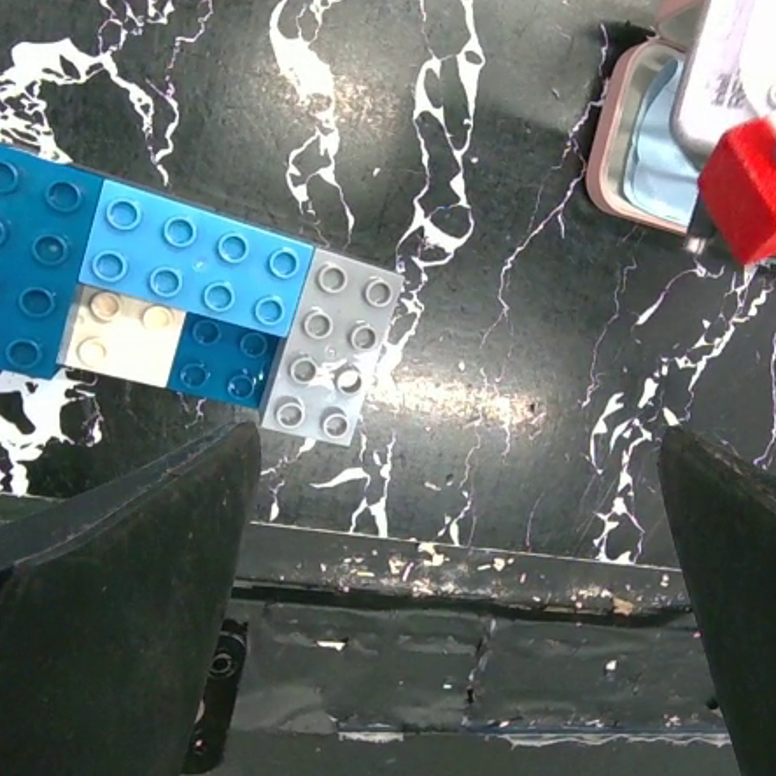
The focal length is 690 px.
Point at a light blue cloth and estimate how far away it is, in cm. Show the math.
Pixel: (661, 179)
Edges: (661, 72), (661, 218)
Size in the image = 218 − 72 = 146 px
Real size ≈ 5.7 cm
Distance = focal length × real size ÷ size in the image = 690 × 5.7 ÷ 146 = 26.9 cm
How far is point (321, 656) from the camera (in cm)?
30.7
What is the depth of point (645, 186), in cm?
28.2
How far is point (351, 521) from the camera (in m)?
0.292
